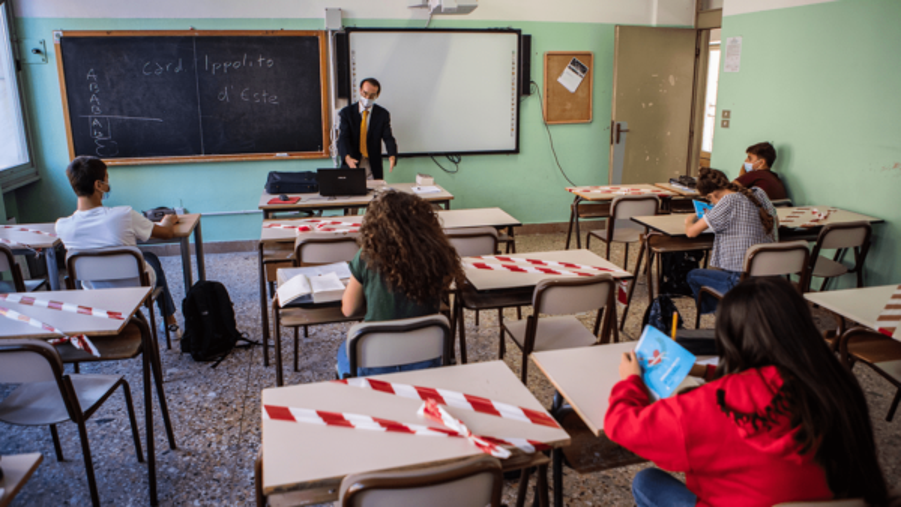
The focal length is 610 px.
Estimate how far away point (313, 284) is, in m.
2.62
